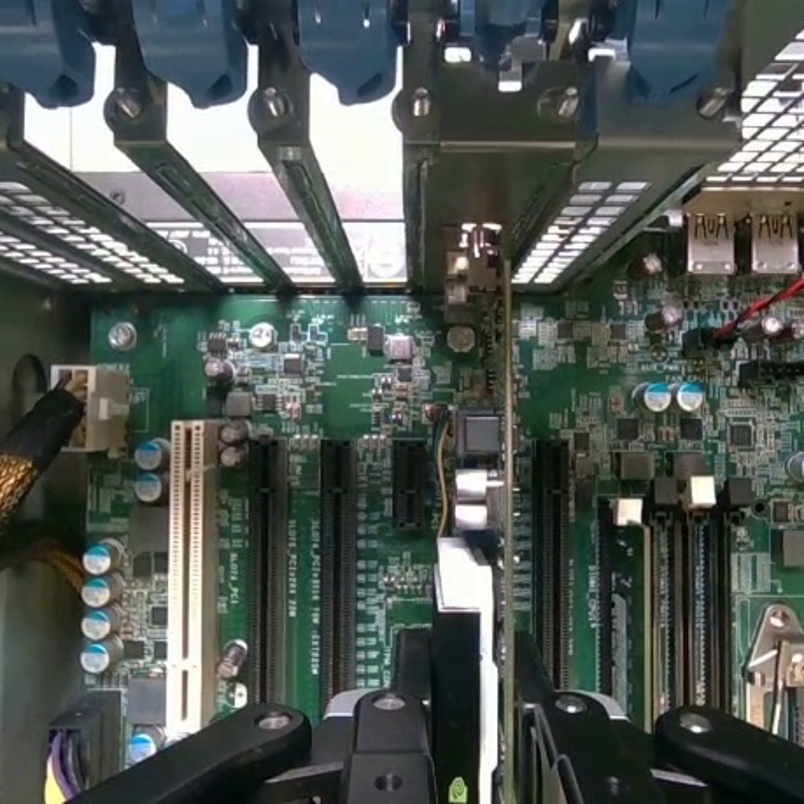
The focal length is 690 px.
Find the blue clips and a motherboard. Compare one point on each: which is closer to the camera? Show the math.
Blue clips: at (342, 34), depth ≈ 8.5 cm
Motherboard: at (291, 384), depth ≈ 20.4 cm
Depths: 8.5 < 20.4
Closer to the camera: blue clips
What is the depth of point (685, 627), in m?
0.20
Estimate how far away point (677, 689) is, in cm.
19.8
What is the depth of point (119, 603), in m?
0.20
